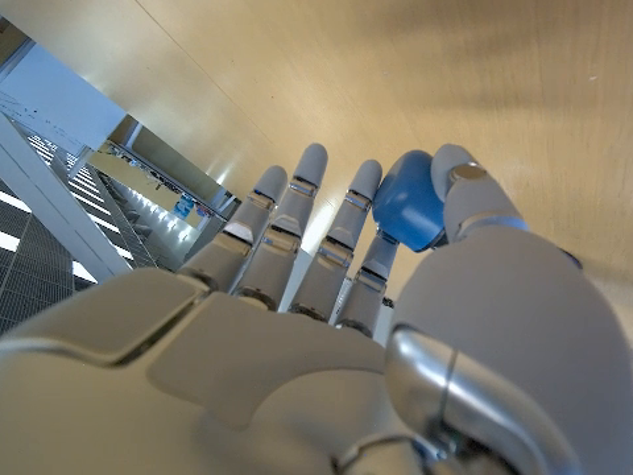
How far into the scene is point (512, 29), counting from the camera?
=> Maybe 13.9 centimeters.
For my depth test, please say which of point (70, 82) and point (600, 186) is the farther object.
=> point (70, 82)
Depth reading at point (25, 44)?
=> Looks like 381.3 centimeters.
How far from the camera would you say point (604, 98) is?
=> 13.5 centimeters or so.
Roughly how far is point (600, 186) from point (512, 29) in the actual scene?
=> About 12.0 centimeters, straight-line.
Please tell me the depth of point (12, 110) as seen from the camera.
=> Estimated at 394.3 centimeters.
Tell me how far into the scene point (479, 91) sits, measured from the camera.
=> 17.9 centimeters, roughly.
Estimate the true distance between point (70, 82) and point (25, 44).
=> That's roughly 52.7 centimeters.
